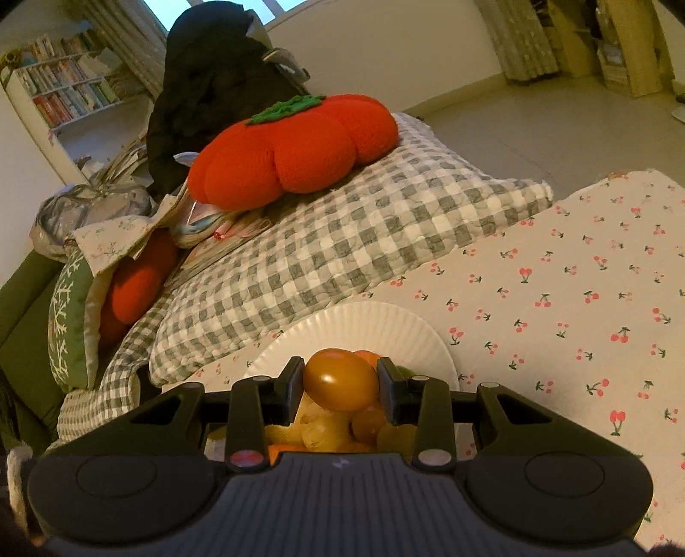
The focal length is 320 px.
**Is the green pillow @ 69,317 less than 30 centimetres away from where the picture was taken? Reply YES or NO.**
NO

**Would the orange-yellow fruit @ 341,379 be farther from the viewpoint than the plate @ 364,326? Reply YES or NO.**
NO

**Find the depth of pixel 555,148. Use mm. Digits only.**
940

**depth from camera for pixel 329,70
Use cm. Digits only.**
170.3

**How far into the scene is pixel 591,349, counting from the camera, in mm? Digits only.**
171

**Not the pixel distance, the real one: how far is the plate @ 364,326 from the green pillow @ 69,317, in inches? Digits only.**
21.5

